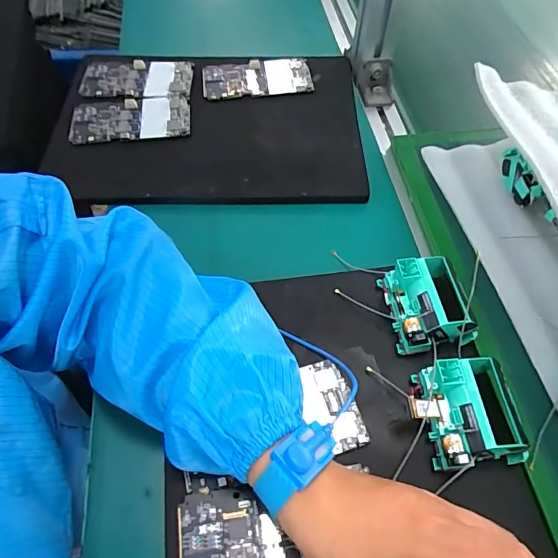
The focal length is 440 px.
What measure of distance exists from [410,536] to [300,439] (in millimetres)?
73

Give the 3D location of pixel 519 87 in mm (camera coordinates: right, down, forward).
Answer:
(254, -202, 460)

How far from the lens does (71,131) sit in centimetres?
48.3

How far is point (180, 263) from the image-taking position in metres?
0.31

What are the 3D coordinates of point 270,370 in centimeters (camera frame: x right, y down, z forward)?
(-0.5, 5.7, 27.5)

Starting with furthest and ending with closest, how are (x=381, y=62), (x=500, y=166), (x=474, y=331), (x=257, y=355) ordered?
(x=381, y=62) → (x=500, y=166) → (x=474, y=331) → (x=257, y=355)

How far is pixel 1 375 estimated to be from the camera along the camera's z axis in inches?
9.54

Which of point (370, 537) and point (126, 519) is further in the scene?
point (126, 519)

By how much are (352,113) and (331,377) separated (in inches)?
11.90

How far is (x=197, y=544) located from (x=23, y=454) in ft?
0.39

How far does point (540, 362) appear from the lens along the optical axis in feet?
1.10

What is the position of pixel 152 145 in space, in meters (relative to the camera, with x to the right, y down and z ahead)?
(-0.137, -0.145, 0.474)

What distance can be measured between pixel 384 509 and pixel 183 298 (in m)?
0.17

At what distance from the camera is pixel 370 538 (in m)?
0.22

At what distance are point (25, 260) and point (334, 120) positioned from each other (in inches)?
13.83

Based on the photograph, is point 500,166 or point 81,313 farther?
point 500,166

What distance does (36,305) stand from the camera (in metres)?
0.27

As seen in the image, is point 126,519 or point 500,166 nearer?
point 126,519

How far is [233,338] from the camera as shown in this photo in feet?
0.89

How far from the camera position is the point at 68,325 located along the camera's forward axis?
0.950 feet

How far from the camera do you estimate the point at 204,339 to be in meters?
0.27

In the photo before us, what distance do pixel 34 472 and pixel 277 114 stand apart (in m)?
0.42

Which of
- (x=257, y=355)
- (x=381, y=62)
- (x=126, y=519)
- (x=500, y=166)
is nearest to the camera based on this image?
(x=257, y=355)
